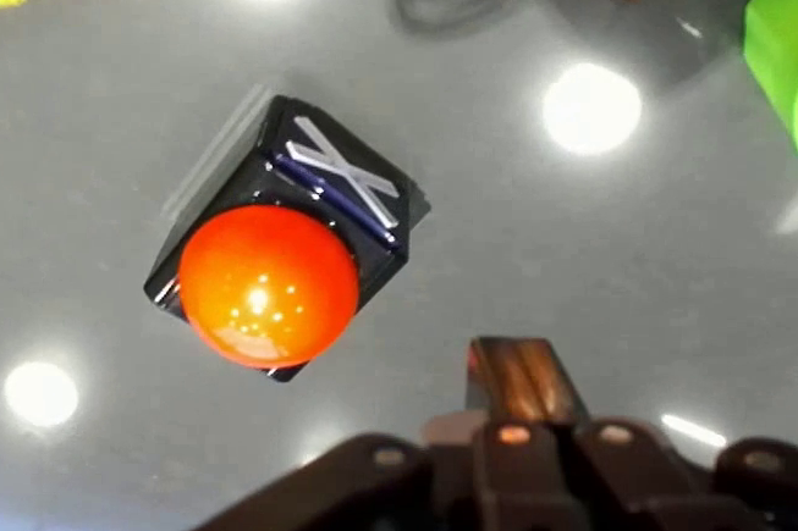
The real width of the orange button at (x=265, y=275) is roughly 8.6 centimetres.
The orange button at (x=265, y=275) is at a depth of 41.4 centimetres.
